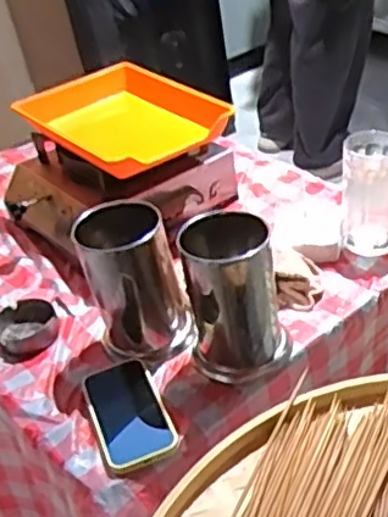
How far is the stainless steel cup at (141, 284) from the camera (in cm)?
84.3
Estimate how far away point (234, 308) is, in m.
0.771
